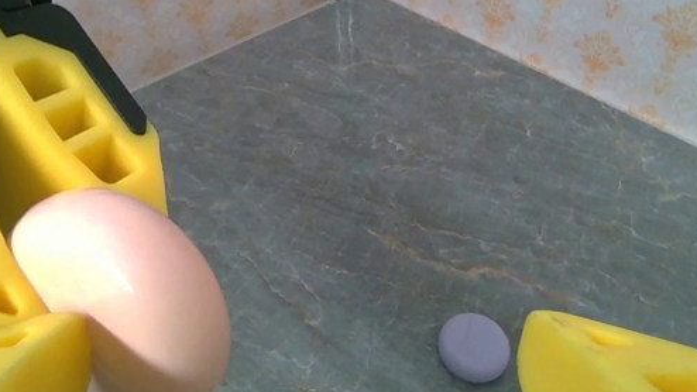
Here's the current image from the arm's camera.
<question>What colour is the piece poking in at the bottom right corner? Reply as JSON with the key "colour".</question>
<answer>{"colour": "yellow"}</answer>
<question>How far apart are the fingertips and the lilac puck seen at (474, 346) (cm)? Round it. Digits only.</question>
<answer>34</answer>
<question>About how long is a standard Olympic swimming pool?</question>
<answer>50 metres</answer>
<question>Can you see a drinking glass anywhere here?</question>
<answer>No, there isn't one.</answer>
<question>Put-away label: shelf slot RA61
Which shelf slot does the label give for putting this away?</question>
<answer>The label gives shelf slot RA61.</answer>
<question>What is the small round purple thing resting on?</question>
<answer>It is resting on a dark grey, marble-patterned surface.</answer>
